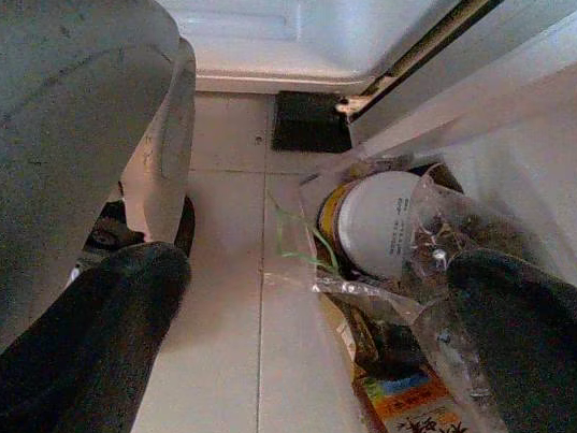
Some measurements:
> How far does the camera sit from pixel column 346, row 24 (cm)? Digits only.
39.1
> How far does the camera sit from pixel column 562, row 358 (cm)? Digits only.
6.9
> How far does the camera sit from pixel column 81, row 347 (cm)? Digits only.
6.1
